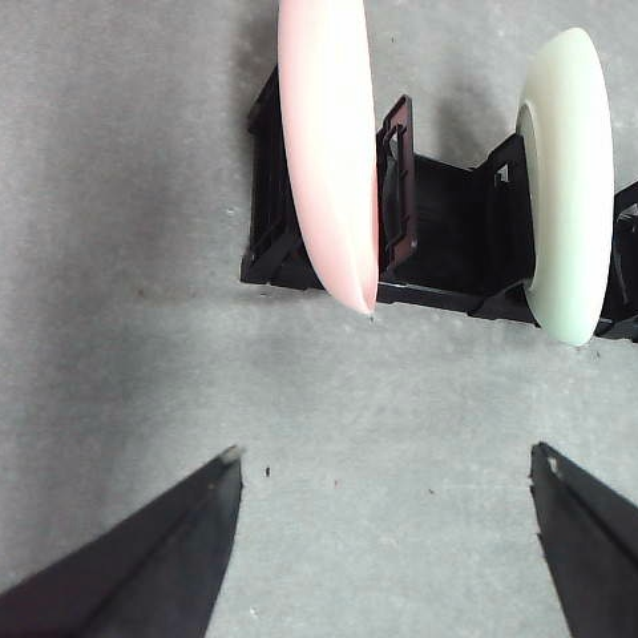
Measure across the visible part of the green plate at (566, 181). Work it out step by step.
Physical size ≈ 18.3 cm
Edge pixels: (559, 34), (575, 345)
Size in pixels = √((575 - 559)² + (345 - 34)²) = 311 px
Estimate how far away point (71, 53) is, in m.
0.360
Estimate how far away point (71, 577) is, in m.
0.078
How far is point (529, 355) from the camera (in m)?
0.467
